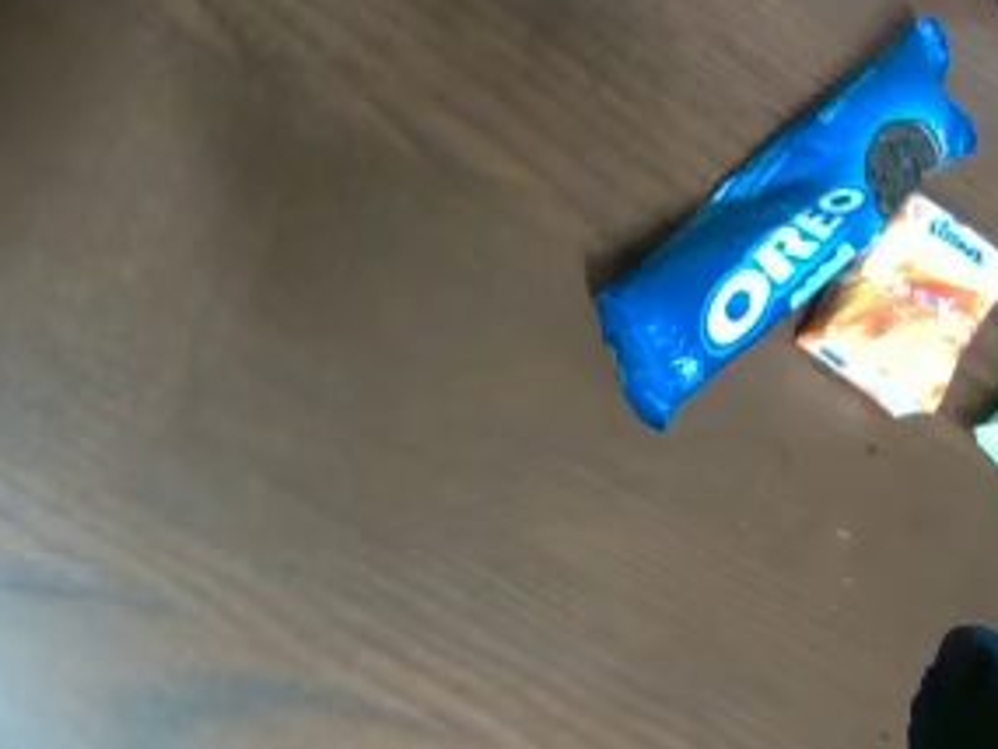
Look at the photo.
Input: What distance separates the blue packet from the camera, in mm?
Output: 412
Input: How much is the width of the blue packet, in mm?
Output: 54
